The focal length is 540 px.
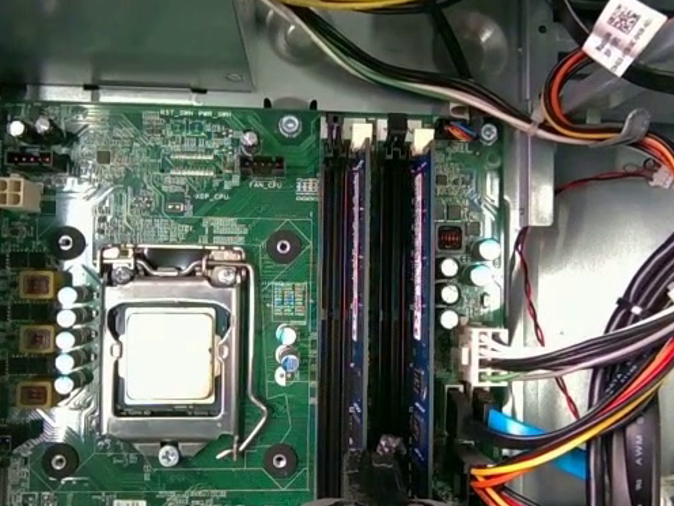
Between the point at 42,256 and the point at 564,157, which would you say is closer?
the point at 42,256

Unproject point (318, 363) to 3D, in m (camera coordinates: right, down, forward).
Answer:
(-0.006, 0.039, 0.188)

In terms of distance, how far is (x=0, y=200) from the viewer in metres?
0.176

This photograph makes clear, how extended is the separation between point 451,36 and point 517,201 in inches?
2.71

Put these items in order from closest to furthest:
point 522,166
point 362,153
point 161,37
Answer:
point 161,37, point 362,153, point 522,166

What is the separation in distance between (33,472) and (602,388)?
187mm

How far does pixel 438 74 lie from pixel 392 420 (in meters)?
0.125

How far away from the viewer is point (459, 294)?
186 mm

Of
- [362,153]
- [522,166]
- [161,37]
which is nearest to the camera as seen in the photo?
[161,37]

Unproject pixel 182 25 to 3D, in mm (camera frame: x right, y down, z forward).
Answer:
(-43, -64, 150)

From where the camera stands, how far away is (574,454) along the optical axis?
15.8 cm

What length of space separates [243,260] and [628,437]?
13.0 cm

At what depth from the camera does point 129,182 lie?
0.620 feet

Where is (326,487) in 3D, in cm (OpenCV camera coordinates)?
(-0.4, 8.2, 18.6)

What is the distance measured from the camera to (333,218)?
0.622 ft

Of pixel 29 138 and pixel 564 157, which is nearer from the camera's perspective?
pixel 29 138

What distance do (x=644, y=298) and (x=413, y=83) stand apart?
10.5 centimetres

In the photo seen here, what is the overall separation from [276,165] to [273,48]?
0.051m

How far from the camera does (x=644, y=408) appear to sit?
5.81 inches

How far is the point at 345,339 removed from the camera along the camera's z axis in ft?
0.614

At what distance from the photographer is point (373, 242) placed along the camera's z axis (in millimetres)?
188

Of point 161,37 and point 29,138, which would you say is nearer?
point 161,37

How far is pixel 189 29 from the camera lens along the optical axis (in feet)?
0.502
